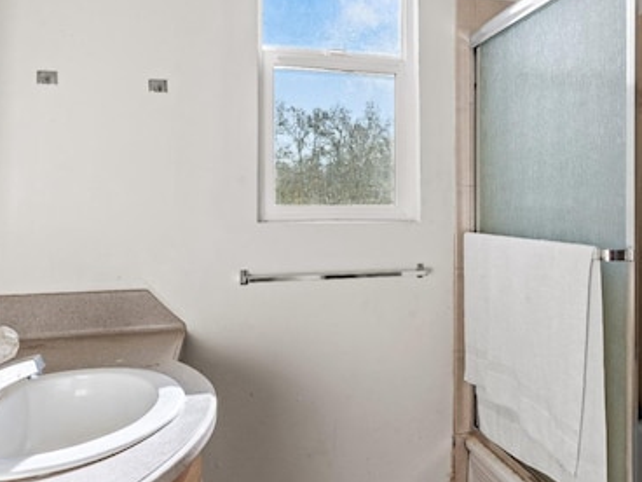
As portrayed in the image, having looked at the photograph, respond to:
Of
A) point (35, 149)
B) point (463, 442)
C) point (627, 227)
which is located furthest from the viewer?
point (463, 442)

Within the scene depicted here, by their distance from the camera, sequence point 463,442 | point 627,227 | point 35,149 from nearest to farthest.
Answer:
point 627,227, point 35,149, point 463,442

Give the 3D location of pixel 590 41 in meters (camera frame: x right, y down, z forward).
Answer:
(0.69, -0.51, 1.17)

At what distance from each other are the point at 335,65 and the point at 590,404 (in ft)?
4.27

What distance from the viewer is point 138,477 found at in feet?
2.37

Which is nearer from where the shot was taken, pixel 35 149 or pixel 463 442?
pixel 35 149

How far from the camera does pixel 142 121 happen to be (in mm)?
1559

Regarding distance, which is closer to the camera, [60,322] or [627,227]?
[627,227]

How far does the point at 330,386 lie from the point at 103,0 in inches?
55.9

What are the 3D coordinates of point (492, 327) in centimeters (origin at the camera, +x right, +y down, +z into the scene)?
(55, 27, 154)

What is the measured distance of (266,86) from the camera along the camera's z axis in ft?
5.51

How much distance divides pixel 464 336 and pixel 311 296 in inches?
22.5

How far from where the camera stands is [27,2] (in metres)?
1.49

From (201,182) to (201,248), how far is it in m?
0.21

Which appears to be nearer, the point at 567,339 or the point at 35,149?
the point at 567,339

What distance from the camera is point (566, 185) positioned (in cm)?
127

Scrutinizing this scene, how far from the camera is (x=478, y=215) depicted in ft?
5.72

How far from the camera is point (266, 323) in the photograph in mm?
1676

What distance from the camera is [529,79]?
143cm

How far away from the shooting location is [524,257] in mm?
1367

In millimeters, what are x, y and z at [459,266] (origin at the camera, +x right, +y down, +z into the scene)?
(513, 90, 1773)

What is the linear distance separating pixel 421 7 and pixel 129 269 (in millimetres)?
1323

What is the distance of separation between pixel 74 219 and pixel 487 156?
4.42 ft
